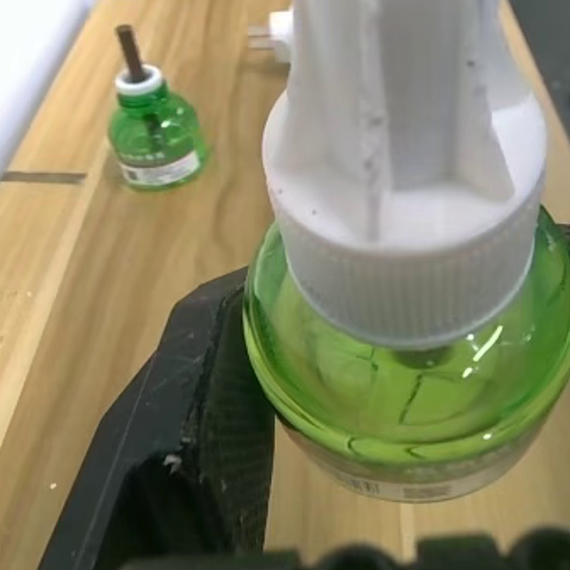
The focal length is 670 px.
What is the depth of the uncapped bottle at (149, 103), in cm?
33.0
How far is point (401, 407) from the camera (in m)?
0.072
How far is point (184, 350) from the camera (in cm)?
7.4
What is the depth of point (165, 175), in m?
0.339
